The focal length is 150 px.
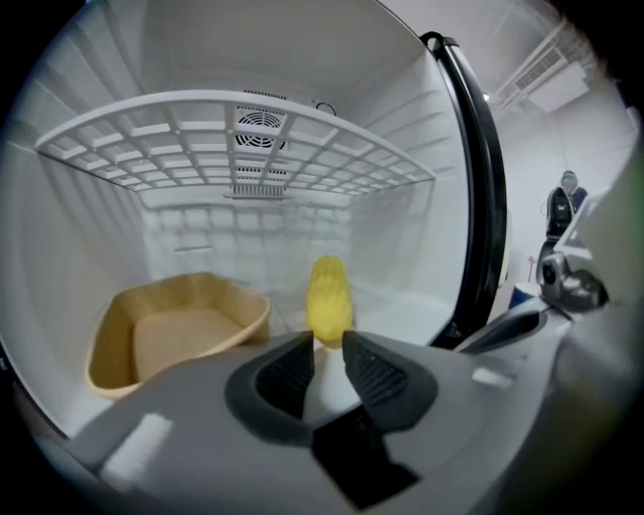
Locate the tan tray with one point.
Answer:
[170, 338]

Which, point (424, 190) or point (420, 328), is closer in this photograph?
point (420, 328)

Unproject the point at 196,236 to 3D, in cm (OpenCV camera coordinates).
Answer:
(-18.6, -2.9, 18.0)

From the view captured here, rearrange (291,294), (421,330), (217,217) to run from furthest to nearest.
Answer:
(291,294)
(217,217)
(421,330)

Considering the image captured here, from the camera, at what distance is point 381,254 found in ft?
0.812

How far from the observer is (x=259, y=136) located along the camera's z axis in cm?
8.7

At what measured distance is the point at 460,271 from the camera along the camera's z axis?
146 mm

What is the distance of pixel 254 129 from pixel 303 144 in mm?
39

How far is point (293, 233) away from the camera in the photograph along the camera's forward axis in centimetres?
25.5

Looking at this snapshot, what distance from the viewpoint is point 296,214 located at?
25.4cm

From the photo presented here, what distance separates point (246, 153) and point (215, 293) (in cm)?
15.1

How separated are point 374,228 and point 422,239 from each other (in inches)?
3.44

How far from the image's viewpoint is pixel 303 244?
0.874 ft

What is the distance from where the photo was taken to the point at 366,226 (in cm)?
27.1

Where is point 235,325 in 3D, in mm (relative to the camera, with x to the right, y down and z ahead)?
(-88, 67, 129)

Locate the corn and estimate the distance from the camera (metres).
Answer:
[329, 297], 0.136 metres

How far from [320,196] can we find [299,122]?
151 mm

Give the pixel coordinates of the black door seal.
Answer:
(486, 200)

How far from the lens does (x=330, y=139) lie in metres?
0.096

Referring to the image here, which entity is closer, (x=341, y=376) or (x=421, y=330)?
(x=341, y=376)
